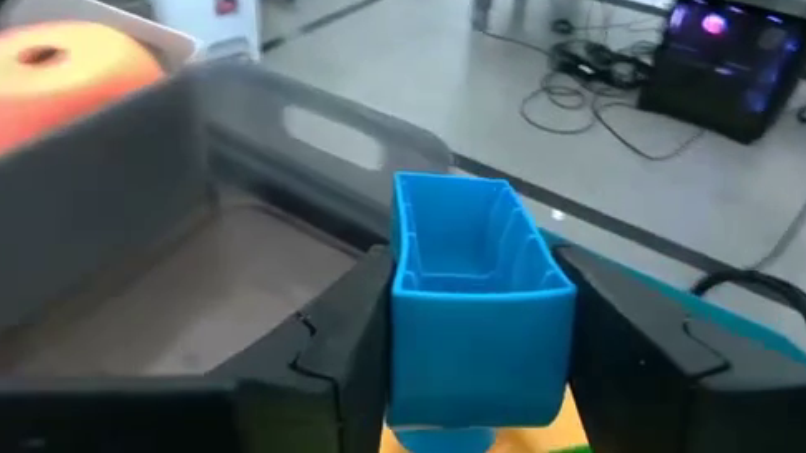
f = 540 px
<question>Planning a pinch grasp: is the blue block narrower than the 60 mm finger gap? (yes/no)</question>
<answer>yes</answer>
<question>Please tell me the depth of the blue block as seen from the camera. (Unit: mm) No need to be exact. Reply in plain English.</question>
<answer>Around 136 mm.</answer>
